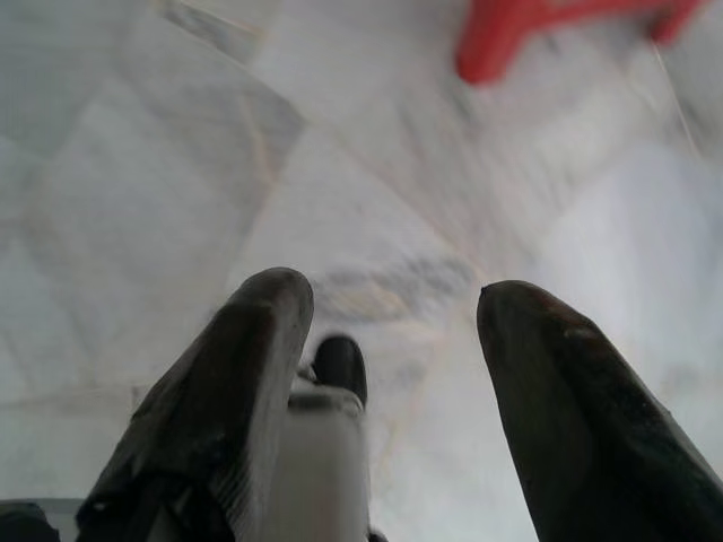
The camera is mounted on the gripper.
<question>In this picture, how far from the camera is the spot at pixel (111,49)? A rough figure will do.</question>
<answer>approx. 33 in</answer>
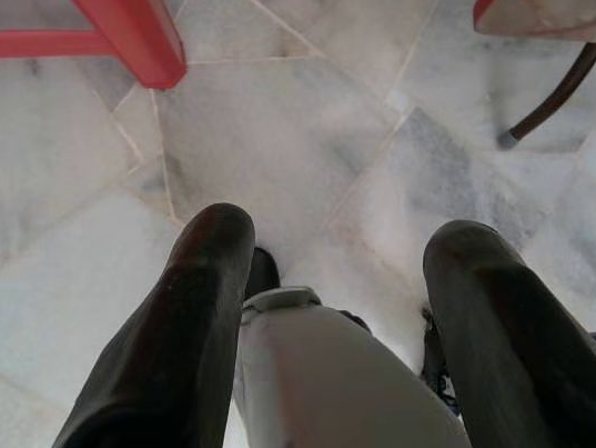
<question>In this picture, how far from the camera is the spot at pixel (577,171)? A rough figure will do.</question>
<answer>approx. 27 in</answer>
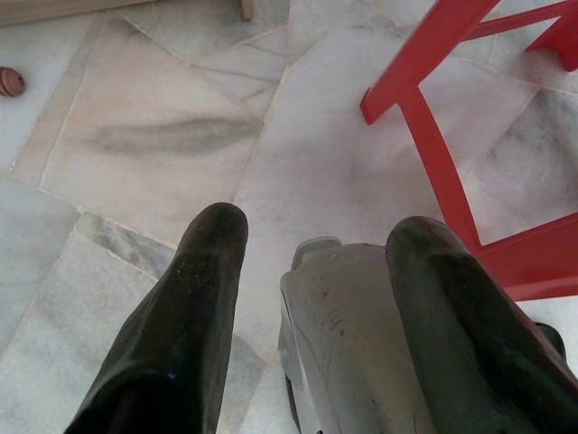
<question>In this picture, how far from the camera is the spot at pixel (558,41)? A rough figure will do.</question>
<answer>approx. 23 in</answer>
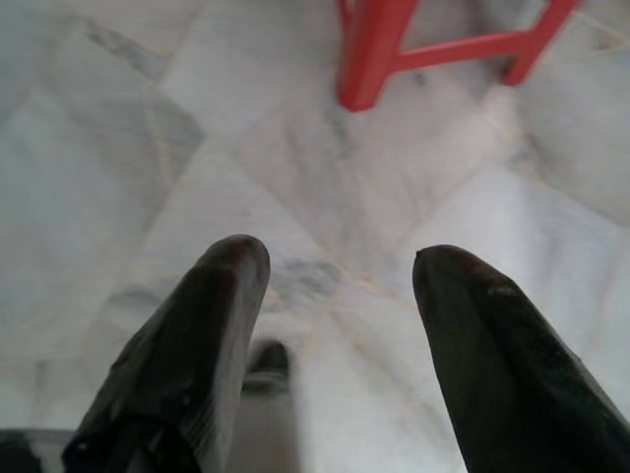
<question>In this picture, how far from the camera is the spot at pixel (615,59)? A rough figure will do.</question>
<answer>approx. 30 in</answer>
